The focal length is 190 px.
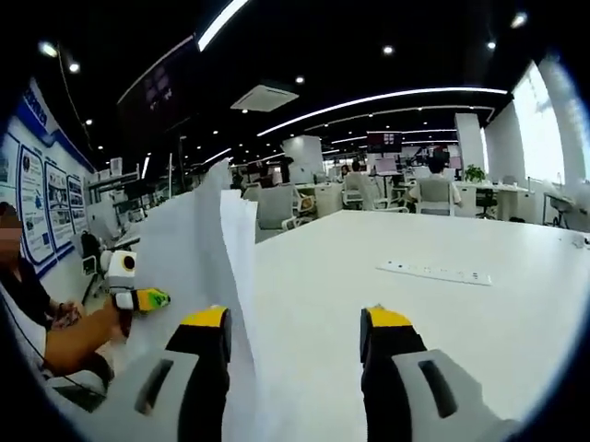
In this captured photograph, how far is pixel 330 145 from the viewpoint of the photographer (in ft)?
17.87

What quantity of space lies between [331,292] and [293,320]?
0.342 ft

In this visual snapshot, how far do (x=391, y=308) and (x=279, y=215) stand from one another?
1955 millimetres

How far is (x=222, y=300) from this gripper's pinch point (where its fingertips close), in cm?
8.2

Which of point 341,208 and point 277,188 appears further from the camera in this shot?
point 341,208

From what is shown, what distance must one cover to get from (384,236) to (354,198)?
2990 mm

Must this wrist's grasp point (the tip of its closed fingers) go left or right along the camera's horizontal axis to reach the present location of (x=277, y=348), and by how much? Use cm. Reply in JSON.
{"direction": "left", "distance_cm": 3.6}

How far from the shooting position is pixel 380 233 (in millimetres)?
659

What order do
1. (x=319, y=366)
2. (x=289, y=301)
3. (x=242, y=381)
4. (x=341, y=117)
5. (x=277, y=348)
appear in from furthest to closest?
(x=341, y=117) → (x=289, y=301) → (x=277, y=348) → (x=319, y=366) → (x=242, y=381)

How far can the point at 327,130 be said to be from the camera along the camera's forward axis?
531.7cm

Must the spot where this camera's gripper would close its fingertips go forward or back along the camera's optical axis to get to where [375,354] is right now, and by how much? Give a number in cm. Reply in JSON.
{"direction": "back", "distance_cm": 6.6}

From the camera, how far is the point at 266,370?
0.20 metres

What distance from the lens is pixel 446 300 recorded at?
0.25 metres

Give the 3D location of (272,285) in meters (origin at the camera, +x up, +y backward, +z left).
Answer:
(-0.140, -0.417, 0.052)

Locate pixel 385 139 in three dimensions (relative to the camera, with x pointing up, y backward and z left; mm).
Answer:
(1278, -2524, -1370)

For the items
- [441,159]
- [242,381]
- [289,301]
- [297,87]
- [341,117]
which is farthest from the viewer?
[341,117]

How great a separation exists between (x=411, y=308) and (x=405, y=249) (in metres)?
0.27

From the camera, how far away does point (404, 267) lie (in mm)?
397

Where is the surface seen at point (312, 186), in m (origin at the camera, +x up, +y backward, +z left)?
(0.756, -3.897, -0.355)

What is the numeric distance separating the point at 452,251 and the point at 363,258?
0.27 metres

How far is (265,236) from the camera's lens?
204.0 centimetres

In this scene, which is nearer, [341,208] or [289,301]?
[289,301]

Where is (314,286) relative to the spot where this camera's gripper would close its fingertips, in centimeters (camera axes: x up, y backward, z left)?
(-7.8, -26.6, -2.9)

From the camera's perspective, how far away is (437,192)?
1.73 meters

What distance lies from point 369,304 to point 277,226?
1.91 m

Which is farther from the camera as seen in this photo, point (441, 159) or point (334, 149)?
point (334, 149)

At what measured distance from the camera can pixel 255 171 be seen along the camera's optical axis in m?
5.08
